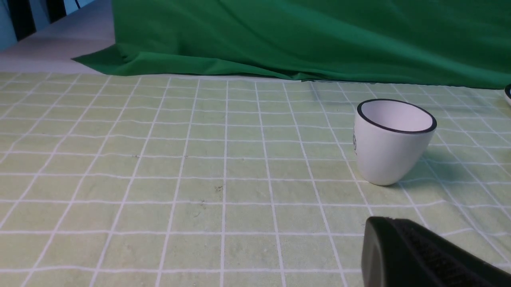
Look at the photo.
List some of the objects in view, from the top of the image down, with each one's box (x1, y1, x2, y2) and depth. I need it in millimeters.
1. green cloth: [75, 0, 511, 88], 626 mm
2. white cup: [353, 99, 437, 186], 339 mm

